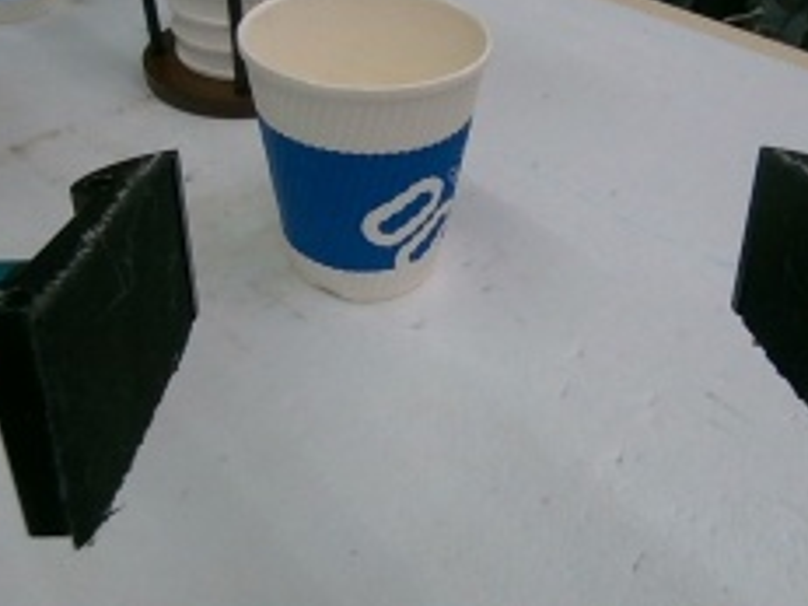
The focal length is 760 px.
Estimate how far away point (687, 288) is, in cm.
28.7
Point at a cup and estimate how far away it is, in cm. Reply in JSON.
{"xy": [362, 54], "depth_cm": 27.3}
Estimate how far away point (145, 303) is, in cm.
9.4
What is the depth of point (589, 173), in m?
0.345
